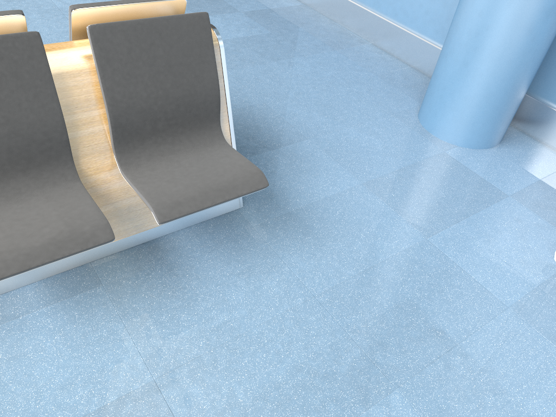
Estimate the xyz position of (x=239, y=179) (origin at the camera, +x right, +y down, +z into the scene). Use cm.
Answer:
(-15, -12, 195)

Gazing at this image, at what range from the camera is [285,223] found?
94.3 inches

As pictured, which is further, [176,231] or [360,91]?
[360,91]

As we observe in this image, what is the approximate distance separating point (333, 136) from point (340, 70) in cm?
98

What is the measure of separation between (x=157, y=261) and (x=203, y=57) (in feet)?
2.93

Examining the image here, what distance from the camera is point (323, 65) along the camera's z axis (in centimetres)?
383

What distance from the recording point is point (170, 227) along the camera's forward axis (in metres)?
2.23

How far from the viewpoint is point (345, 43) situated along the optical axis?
13.9 feet

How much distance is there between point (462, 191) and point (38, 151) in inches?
86.7

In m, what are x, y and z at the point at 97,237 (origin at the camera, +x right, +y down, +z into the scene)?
(-0.62, 0.10, 1.64)

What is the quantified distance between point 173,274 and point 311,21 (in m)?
3.29

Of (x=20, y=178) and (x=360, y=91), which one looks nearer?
(x=20, y=178)

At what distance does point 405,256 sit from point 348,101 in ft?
4.87

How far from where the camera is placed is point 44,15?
3.87 metres

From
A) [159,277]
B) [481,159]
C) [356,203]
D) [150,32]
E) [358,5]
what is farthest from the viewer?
[358,5]

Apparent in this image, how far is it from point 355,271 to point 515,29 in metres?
1.65

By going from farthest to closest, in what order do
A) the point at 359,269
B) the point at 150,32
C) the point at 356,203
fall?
the point at 356,203 > the point at 359,269 > the point at 150,32

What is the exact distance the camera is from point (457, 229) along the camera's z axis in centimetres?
253

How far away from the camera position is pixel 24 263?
1.52 m

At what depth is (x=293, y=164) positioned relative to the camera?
2.78 m

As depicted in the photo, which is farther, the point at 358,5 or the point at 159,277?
the point at 358,5

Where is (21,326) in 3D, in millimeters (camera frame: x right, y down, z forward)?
(-954, 439, 1791)

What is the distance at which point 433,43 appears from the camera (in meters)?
3.82
